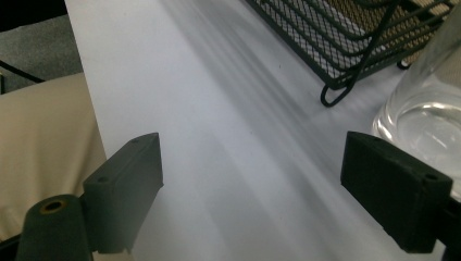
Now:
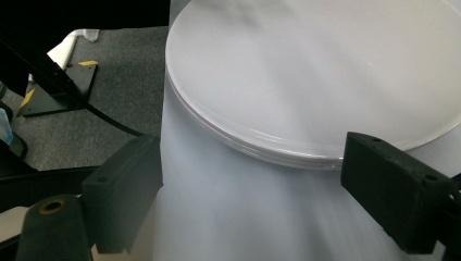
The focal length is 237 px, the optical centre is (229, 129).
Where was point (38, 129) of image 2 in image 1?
out of view
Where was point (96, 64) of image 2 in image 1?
[1, 75]
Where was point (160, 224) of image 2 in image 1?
[71, 16]
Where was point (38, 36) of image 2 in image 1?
out of view
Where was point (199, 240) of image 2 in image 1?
[96, 13]
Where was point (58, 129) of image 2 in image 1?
out of view
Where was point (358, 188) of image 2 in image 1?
on the gripper
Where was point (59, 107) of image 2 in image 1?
out of view
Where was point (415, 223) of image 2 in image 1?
on the gripper
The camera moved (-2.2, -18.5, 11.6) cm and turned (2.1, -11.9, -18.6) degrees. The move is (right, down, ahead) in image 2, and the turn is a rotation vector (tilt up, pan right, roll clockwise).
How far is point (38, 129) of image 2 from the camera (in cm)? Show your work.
Match in image 1: out of view, so can't triangulate
Estimated depth ≈ 106.1 cm
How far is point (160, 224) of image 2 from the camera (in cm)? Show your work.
Match in image 1: (71, 16)
Lens distortion: small
With the camera's turn undone = (71, 16) rotated by (-2.1, 11.9, 18.6) degrees = (172, 4)
Parallax in y = 4 - 224 = -220 px
Pixels from centre = 4 - 129 = -125 px
Depth = (focal length × move down - pixels from centre × move ahead) / parallax = (237 × (-18.5) - (-125) × 11.6) / (-220) = (-4384.5 - (-1450)) / (-220) = -2934.5 / (-220) = 13.3 cm
